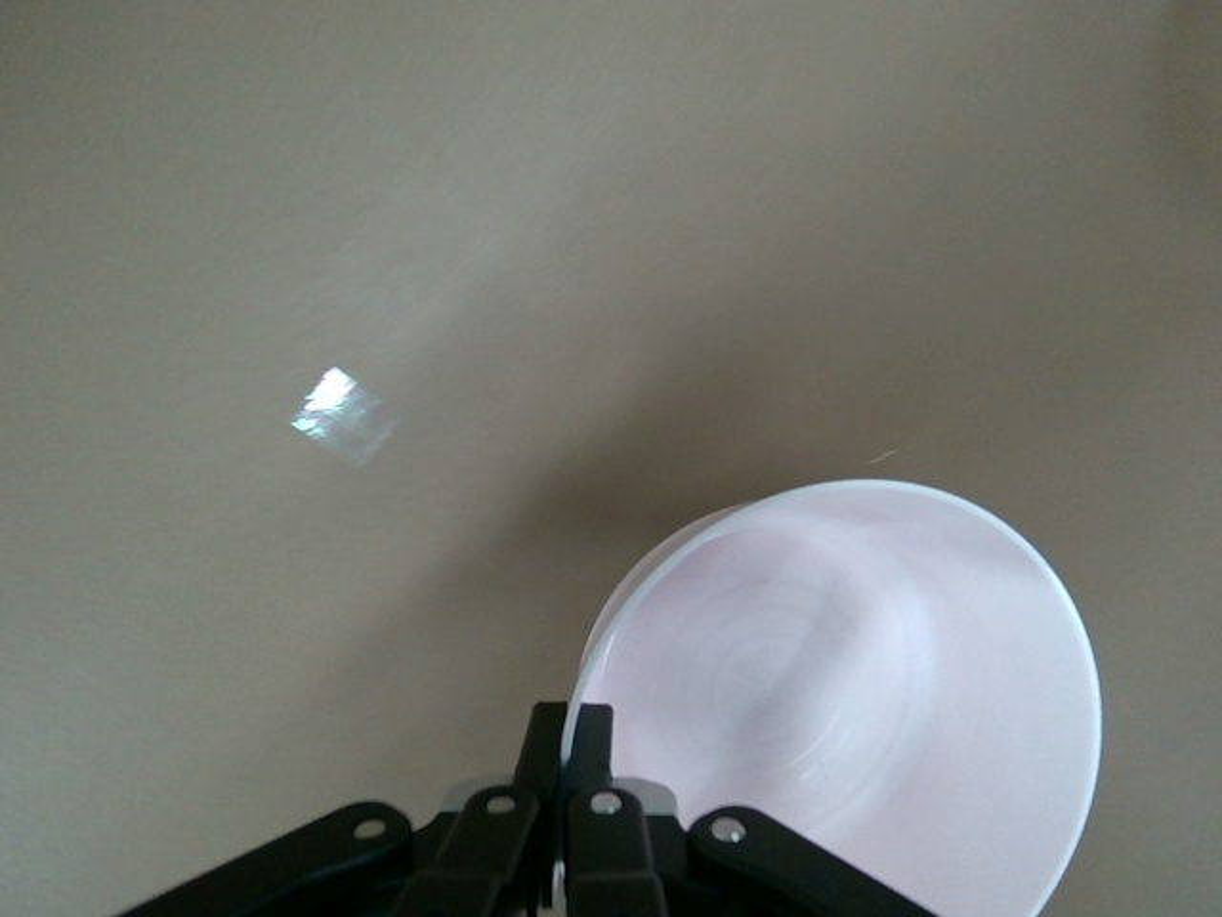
Quick one: is the small pale scrap at (346, 419) under 0.013 metres wide? Yes or no?
no

Work out how far the white bowl at (854, 660) is from the small pale scrap at (346, 419). [meters]
0.189 metres

